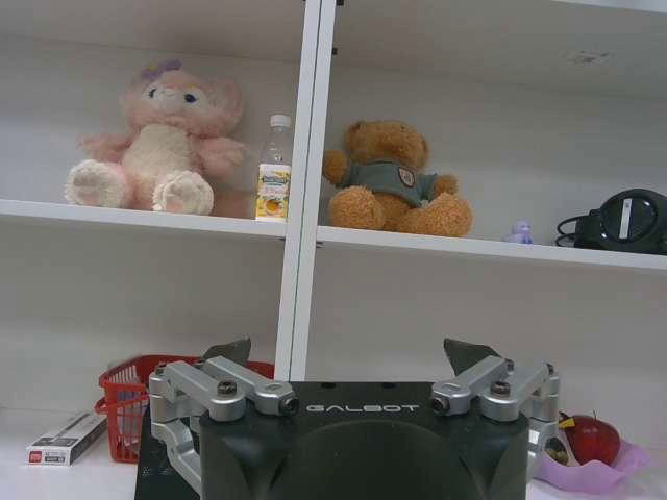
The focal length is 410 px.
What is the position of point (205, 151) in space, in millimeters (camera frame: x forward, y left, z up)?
(635, 193, 156)

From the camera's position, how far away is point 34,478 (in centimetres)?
50.9

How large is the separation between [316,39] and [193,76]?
239 millimetres

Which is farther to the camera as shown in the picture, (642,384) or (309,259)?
(642,384)

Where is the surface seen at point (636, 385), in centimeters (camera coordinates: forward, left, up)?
(77.6, -58.6, -25.7)

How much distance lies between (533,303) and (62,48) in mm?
989

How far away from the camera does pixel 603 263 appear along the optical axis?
53.2 centimetres

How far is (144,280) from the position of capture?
0.732m

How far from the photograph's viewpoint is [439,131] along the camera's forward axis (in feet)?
2.521

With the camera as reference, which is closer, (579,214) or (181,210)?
(181,210)

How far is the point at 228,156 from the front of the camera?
62.7cm

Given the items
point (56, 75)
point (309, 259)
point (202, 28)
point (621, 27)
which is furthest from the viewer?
point (56, 75)

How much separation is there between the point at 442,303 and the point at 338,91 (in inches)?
17.33

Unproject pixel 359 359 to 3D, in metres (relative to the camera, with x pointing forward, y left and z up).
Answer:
(0.754, -0.054, -0.199)

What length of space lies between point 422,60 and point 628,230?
427 millimetres

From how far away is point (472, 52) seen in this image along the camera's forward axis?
0.678 meters

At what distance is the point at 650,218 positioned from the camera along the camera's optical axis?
1.846ft

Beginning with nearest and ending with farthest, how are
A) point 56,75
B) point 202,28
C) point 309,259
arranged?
point 309,259 < point 202,28 < point 56,75

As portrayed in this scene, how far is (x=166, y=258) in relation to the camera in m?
0.735

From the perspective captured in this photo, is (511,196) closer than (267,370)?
No

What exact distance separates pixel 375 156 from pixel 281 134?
0.155 meters

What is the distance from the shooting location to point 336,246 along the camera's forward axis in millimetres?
613

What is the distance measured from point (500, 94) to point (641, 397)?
25.16 inches
